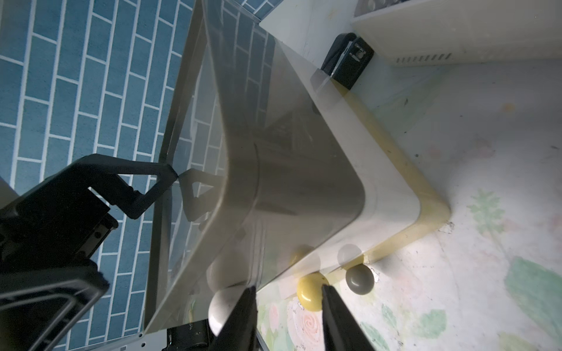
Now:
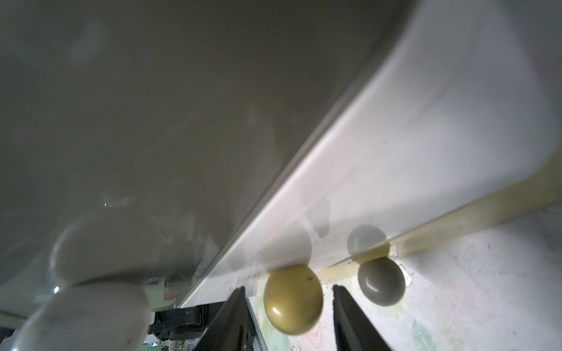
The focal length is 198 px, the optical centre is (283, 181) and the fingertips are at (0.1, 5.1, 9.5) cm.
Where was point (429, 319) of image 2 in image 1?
[390, 301]
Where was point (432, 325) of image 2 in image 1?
[392, 304]
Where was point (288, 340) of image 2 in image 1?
[291, 342]
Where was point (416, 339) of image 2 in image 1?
[384, 316]
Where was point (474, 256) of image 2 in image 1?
[410, 258]
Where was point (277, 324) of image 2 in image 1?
[305, 305]
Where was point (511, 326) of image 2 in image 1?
[430, 296]
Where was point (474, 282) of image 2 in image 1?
[412, 273]
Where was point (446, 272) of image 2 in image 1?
[397, 269]
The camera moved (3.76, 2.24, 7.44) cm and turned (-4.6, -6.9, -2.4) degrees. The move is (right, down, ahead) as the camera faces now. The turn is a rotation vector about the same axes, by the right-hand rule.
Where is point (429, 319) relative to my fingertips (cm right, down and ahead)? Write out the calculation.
Same point in image 1: (390, 301)
Lens distortion: small, but non-square pixels can throw off triangulation
Depth by eye ≈ 13.4 cm
Right of the camera ≈ 9.9 cm
Down from the camera ≈ 8.7 cm
From the fingertips = (right, down, depth) - fingertips = (9.9, 8.7, 13.4) - (0.1, 5.1, 9.5) = (9.8, 3.6, 3.9) cm
Between the fingers? no
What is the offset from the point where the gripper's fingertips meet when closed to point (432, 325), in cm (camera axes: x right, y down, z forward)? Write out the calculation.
Same point in image 1: (392, 304)
Lens distortion: small
Without the rotation = (392, 304) rotated by (4.6, 6.9, 2.4) degrees = (414, 296)
Shift in y = 296 - 325 = -29 px
Pixels from centre = 296 - 181 = 115 px
Depth = (focal length · move down - pixels from centre · move ahead) / shift = (198 · 2.24 - 115 · 7.44) / (-29) = (443.52 - 855.6) / (-29) = -412.08 / (-29) = 14.2 cm
Right of the camera ≈ 10.7 cm
Down from the camera ≈ 9.6 cm
From the fingertips = (right, down, depth) - fingertips = (10.7, 9.6, 14.2) - (0.1, 5.1, 9.5) = (10.6, 4.5, 4.7) cm
Between the fingers? no
